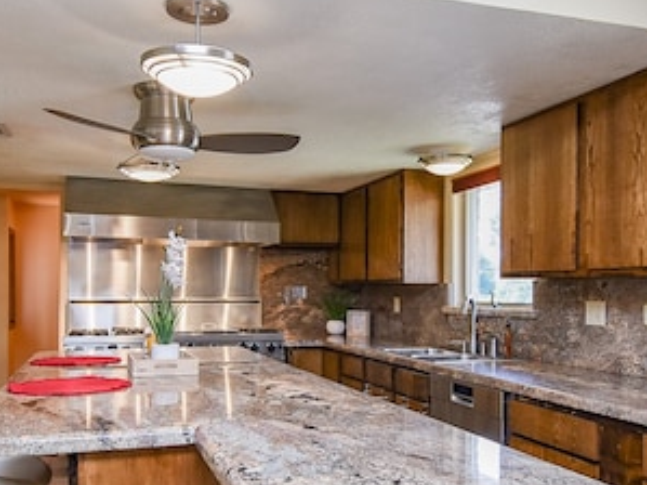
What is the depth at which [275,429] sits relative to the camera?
152cm

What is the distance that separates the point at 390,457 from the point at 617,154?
1.91 meters

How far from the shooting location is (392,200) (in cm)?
470

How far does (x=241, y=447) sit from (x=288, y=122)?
2305mm

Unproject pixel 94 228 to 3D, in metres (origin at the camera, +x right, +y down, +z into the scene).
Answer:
(-1.64, -0.08, 4.79)

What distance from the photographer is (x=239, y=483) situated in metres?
1.10

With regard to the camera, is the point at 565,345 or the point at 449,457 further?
the point at 565,345

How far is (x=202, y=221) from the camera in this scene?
5041mm

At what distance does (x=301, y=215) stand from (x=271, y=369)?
281 centimetres

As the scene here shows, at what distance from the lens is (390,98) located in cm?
299

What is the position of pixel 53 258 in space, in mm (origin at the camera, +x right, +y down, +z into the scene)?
(-3478, 240, 8600)

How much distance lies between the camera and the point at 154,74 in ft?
6.23

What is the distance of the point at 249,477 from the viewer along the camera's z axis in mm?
1121

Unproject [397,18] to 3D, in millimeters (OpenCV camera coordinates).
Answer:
(227, -676, 2120)

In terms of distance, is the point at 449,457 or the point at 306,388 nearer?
the point at 449,457

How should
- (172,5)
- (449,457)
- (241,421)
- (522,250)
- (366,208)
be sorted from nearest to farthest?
(449,457), (241,421), (172,5), (522,250), (366,208)

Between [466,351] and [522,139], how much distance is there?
1416mm

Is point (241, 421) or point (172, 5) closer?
point (241, 421)

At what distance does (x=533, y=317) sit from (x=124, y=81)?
237 centimetres

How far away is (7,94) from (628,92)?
8.39 feet

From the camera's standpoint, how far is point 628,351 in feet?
9.57

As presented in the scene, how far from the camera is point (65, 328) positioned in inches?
207

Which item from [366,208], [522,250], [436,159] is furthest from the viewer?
[366,208]
